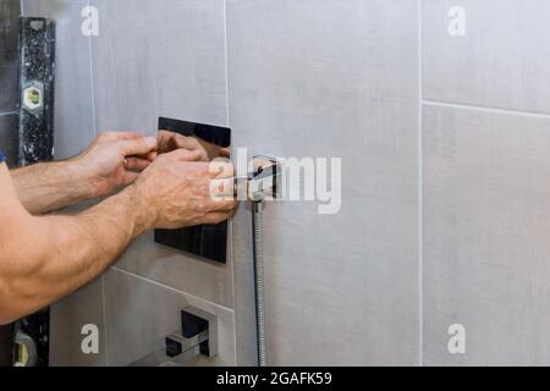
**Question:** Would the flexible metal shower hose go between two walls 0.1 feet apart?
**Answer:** yep

